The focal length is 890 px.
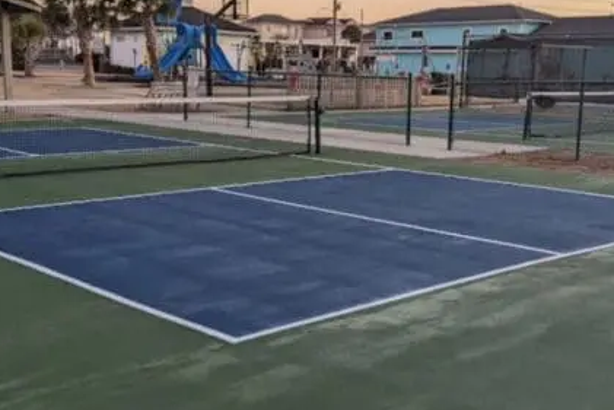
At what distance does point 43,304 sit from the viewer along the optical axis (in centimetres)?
636

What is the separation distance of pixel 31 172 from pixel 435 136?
1005 cm

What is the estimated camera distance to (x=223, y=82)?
142ft

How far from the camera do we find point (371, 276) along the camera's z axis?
723 cm

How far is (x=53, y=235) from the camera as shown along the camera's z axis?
345 inches

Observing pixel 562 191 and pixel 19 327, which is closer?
pixel 19 327

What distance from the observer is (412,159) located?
15589 millimetres

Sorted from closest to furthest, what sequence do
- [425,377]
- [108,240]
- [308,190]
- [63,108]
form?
[425,377] → [108,240] → [308,190] → [63,108]

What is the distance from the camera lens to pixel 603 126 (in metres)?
23.4

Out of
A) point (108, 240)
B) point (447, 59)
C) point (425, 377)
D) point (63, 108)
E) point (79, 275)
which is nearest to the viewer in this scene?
point (425, 377)

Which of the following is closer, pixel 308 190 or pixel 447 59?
pixel 308 190

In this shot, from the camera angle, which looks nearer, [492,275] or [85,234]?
[492,275]

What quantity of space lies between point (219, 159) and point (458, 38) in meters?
53.5

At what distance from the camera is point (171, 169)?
13.7 metres

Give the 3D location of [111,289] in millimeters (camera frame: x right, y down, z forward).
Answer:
(-1454, 632, 6746)

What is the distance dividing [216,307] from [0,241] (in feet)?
10.3

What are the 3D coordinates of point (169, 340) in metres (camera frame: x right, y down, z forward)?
(-0.85, 0.84, 5.57)

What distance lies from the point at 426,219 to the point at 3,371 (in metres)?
5.70

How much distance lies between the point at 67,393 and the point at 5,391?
323 millimetres

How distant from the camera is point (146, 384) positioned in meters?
4.83

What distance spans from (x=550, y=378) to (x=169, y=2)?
155ft

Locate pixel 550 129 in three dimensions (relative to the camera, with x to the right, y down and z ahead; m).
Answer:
(6.35, -1.98, 23.07)

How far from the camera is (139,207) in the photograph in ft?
33.9
